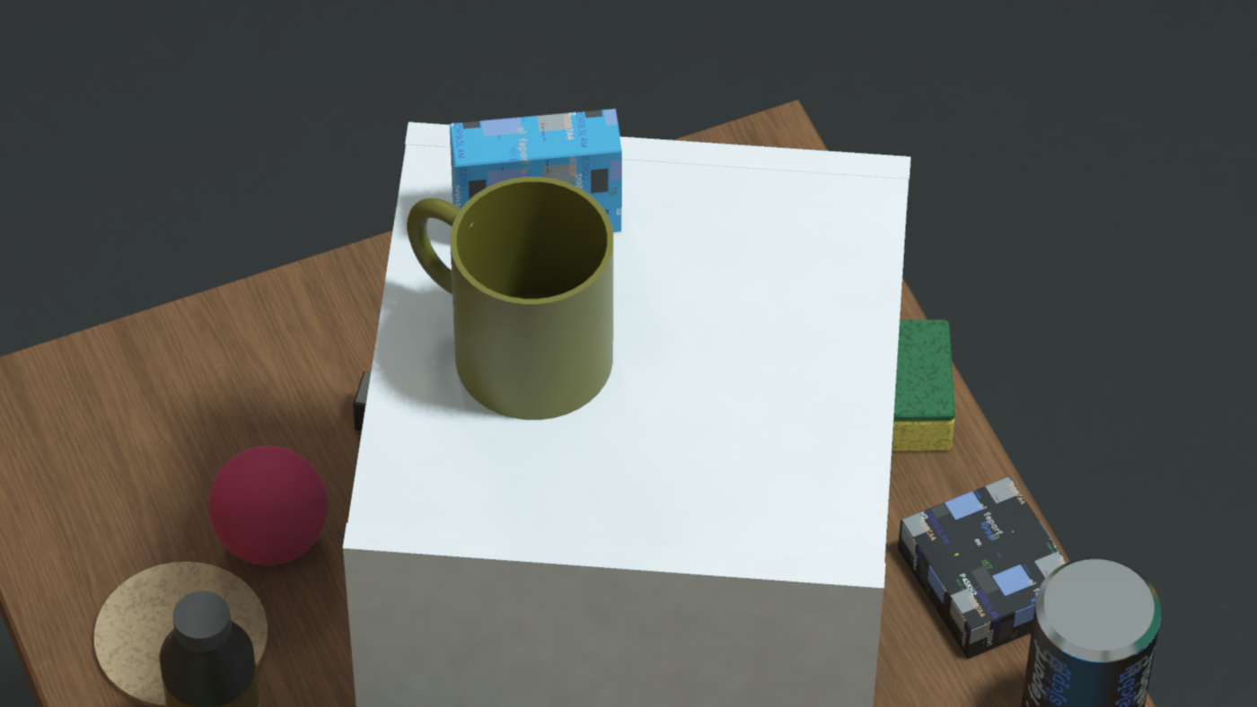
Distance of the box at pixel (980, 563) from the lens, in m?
2.41
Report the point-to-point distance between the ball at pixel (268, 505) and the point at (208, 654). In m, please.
0.14
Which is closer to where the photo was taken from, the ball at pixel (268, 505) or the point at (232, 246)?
ball at pixel (268, 505)
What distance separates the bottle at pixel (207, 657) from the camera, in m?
2.28
